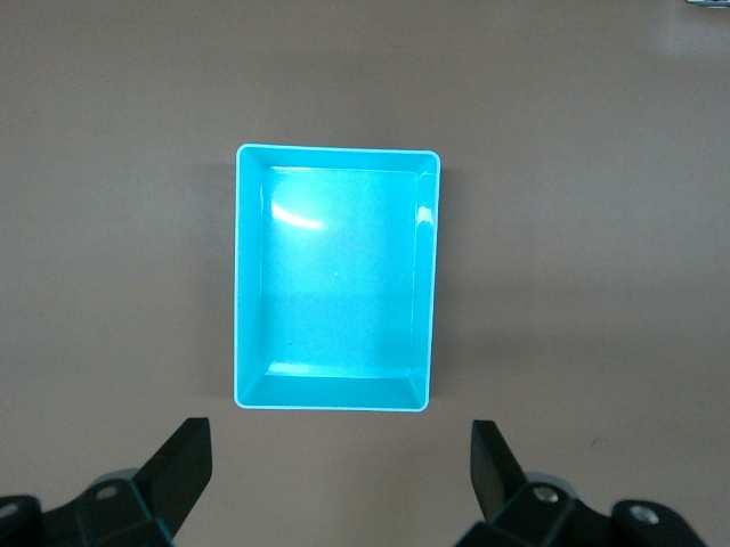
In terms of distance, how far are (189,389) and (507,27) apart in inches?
26.99

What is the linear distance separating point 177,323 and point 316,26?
0.459 m

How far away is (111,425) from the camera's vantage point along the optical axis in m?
0.641

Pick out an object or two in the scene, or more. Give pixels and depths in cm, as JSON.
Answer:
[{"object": "blue container", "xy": [245, 286], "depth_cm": 56.5}]

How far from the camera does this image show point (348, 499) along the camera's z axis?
2.183 ft

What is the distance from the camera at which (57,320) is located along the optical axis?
624 mm

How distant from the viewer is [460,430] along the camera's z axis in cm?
66.3

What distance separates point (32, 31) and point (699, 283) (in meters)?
1.009

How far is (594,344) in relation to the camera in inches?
25.99

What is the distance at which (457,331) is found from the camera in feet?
2.131

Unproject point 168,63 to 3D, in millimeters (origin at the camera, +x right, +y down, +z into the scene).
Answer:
(-274, -295, 600)

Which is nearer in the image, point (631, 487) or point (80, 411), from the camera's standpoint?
point (80, 411)

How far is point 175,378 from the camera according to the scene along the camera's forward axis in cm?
63.9

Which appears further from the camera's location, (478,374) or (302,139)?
(478,374)

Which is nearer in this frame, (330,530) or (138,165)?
(138,165)

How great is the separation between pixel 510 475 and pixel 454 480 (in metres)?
0.618

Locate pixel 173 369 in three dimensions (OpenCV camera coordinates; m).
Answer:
(-0.282, 0.133, 0.638)

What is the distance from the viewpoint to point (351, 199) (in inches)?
24.71
